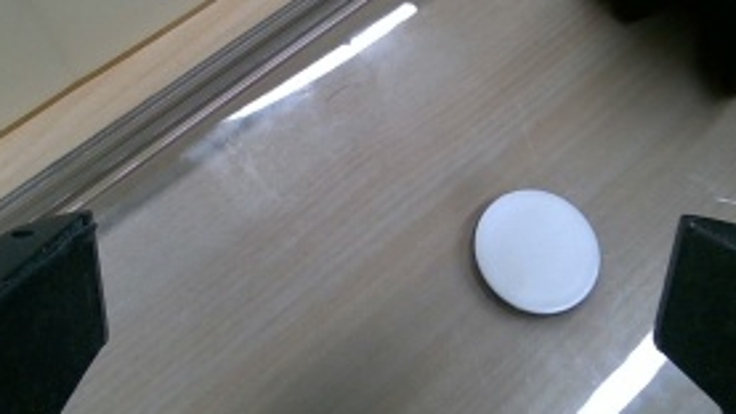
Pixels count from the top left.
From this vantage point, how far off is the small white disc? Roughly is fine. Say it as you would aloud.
Sixteen centimetres

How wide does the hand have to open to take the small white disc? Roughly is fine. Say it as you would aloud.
Four centimetres

